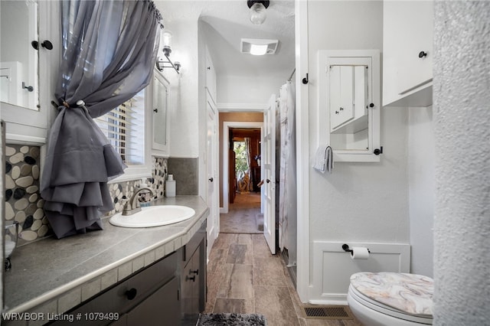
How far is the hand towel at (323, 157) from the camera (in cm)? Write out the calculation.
Edges: (323, 146), (323, 173)
Actual span ≈ 20.9 cm
Apparent span = 173 − 146 = 27 px
Focal length ≈ 190 px
Distance = focal length × actual span ÷ apparent span = 190 × 20.9 ÷ 27 = 147.1 cm
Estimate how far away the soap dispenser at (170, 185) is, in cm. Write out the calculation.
Edges: (170, 174), (170, 197)
Actual span ≈ 22.0 cm
Apparent span = 197 − 174 = 23 px
Distance = focal length × actual span ÷ apparent span = 190 × 22.0 ÷ 23 = 181.7 cm
